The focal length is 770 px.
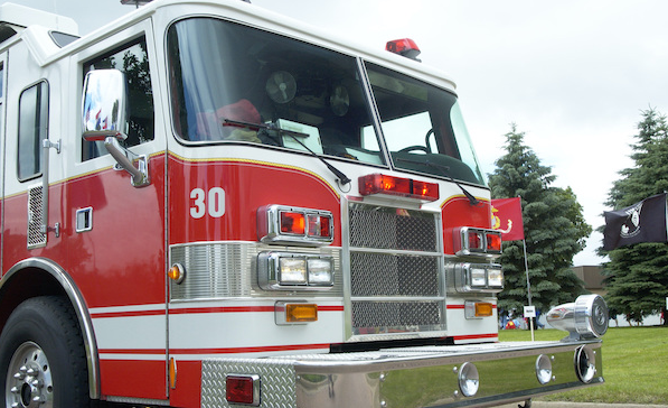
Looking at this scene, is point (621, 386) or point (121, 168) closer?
point (121, 168)

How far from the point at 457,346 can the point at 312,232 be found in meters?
1.07

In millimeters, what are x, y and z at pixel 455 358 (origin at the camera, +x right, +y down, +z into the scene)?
(579, 730, 3652)

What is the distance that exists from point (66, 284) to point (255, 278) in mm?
1333

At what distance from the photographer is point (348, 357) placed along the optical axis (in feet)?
11.4

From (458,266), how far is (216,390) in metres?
1.91

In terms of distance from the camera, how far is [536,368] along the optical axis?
4185mm

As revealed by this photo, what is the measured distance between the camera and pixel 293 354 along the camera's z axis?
3824 mm

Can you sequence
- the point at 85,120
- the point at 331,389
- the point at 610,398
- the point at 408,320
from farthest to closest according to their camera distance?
the point at 610,398
the point at 408,320
the point at 85,120
the point at 331,389

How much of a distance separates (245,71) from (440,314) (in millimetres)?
1899

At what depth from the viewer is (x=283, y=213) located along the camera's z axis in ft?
12.3

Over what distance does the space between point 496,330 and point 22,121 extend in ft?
11.4

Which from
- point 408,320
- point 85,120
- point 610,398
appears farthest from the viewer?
point 610,398

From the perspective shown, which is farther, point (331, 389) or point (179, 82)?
point (179, 82)

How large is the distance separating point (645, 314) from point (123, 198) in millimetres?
32583

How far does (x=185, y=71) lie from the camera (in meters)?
3.96

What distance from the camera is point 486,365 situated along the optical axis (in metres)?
3.85

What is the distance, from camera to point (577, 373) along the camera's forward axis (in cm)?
447

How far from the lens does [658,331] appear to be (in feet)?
77.6

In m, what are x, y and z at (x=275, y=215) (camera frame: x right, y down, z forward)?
(-0.28, 0.06, 3.72)

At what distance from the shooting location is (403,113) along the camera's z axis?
5263mm

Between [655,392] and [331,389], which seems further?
[655,392]

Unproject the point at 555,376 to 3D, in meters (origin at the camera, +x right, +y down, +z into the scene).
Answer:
(1.24, 0.96, 4.30)
